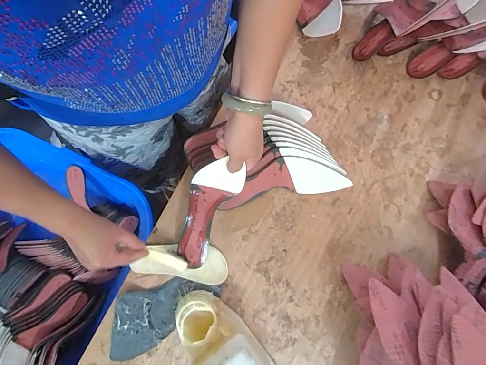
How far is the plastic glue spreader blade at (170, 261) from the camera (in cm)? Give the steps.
Opposite edges: (148, 250), (187, 267)
True span ≈ 7.6 cm
Apparent span = √((187 − 148)² + (267 − 250)²) = 43 px
Focal length ≈ 290 px
Distance = focal length × true span ÷ apparent span = 290 × 7.6 ÷ 43 = 51.3 cm
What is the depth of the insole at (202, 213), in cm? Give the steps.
Opposite edges: (244, 164), (189, 268)
True span ≈ 20.8 cm
Apparent span = √((244 − 189)² + (268 − 164)²) = 118 px
Distance = focal length × true span ÷ apparent span = 290 × 20.8 ÷ 118 = 51.1 cm
